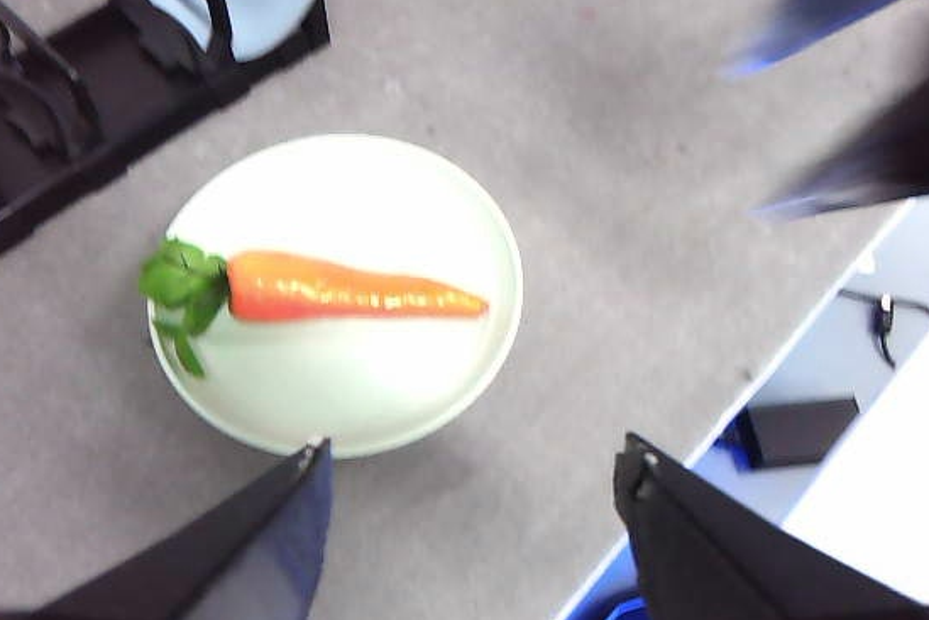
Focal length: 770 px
TCP lateral offset to the carrot located at column 266, row 287 - 4 in left
lateral correction for the plate located at column 364, row 202 - left
axial distance tip to the plate located at column 364, row 202 - 14 in
end effector advance needed to reach the carrot located at column 266, row 287 - 11 in
